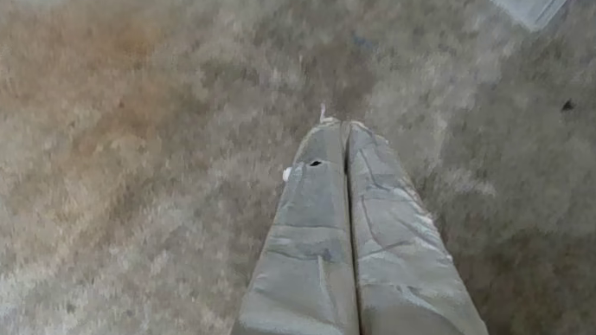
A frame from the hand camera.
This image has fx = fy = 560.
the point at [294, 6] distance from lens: 609 mm
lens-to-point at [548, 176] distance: 613 mm
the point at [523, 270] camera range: 603 mm
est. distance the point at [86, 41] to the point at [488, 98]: 437 mm
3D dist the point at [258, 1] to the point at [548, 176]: 369 mm
